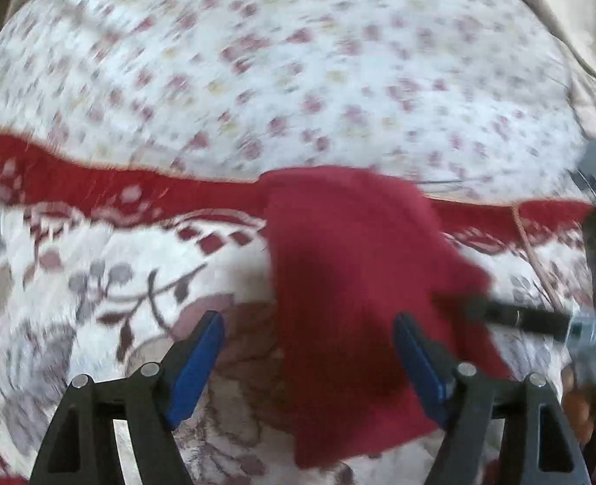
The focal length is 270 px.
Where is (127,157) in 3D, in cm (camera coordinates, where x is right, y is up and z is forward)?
(-26.6, 13.1, 34.0)

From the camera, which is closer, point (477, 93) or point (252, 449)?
point (252, 449)

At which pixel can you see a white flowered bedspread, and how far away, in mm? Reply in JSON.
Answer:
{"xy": [291, 59], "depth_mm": 316}

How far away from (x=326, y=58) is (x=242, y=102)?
13.9 cm

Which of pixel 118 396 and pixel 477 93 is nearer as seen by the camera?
pixel 118 396

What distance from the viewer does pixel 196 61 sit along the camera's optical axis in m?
0.305

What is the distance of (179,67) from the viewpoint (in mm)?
304

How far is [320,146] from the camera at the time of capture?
1.219 ft

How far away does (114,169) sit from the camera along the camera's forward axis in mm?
333

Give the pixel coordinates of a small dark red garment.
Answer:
[356, 299]

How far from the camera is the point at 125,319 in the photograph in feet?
0.621

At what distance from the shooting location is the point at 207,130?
34.1 cm

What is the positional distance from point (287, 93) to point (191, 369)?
0.359 meters

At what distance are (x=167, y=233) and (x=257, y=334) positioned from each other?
0.491ft

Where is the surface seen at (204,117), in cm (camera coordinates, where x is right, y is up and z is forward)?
(-13.2, 17.5, 33.3)

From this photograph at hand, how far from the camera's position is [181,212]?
0.300m

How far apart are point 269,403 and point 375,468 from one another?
3.77 inches

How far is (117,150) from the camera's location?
0.330 m

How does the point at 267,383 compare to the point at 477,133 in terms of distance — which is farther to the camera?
the point at 477,133
